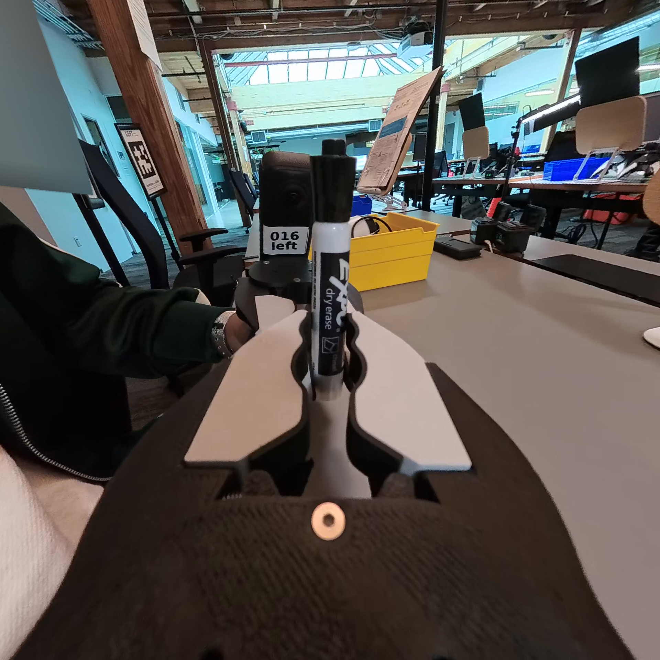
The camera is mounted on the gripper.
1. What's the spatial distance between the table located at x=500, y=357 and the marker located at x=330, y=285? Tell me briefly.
About 28.2cm apart.
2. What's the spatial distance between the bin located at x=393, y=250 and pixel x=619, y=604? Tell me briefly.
About 44.3cm apart.
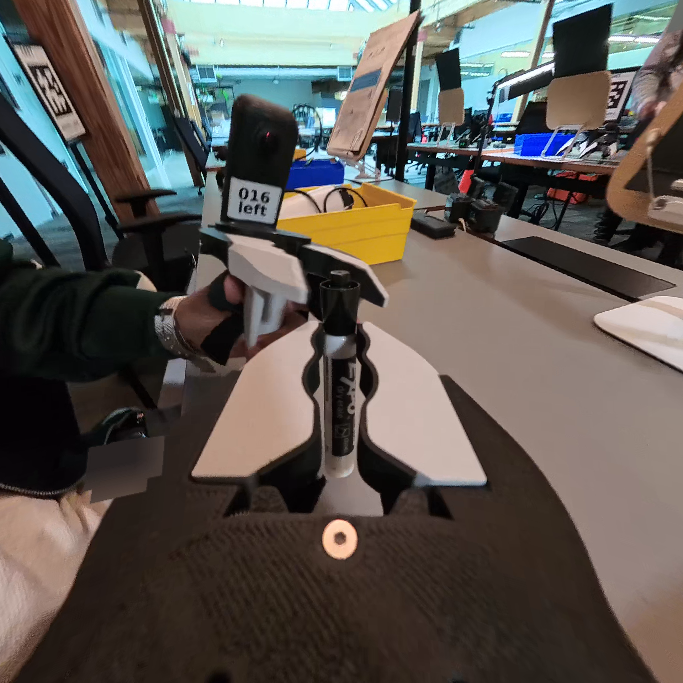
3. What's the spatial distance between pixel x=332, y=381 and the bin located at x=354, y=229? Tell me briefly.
About 37.5cm apart.
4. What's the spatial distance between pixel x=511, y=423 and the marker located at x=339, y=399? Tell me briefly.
About 18.5cm apart.
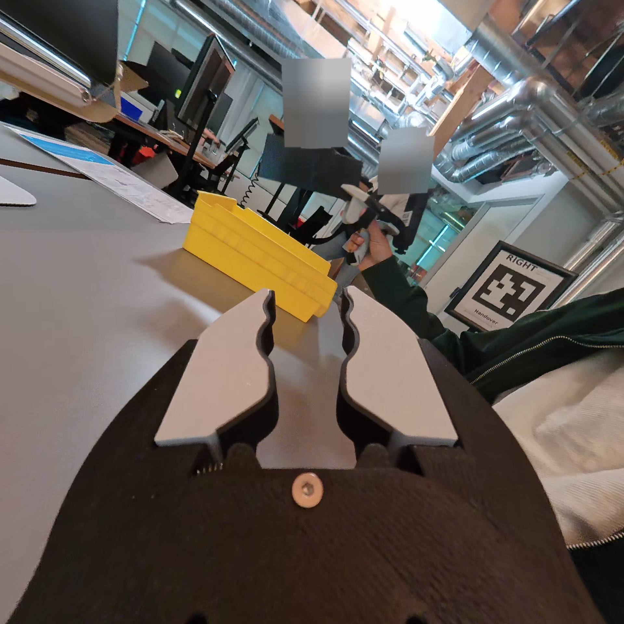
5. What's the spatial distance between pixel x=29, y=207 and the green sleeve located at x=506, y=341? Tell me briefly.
About 66.6cm apart.
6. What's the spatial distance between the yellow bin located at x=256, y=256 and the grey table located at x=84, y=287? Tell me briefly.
About 25.0cm apart.
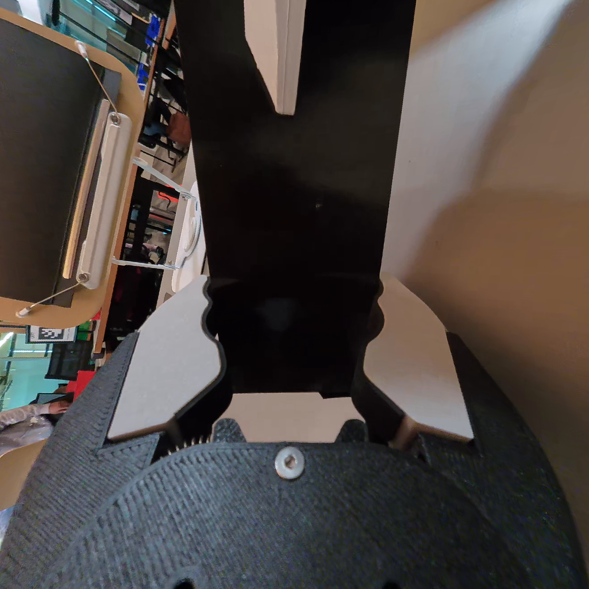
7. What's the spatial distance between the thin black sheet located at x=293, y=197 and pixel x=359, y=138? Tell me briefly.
About 3.0cm apart.
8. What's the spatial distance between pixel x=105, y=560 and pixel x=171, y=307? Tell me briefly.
About 7.5cm apart.
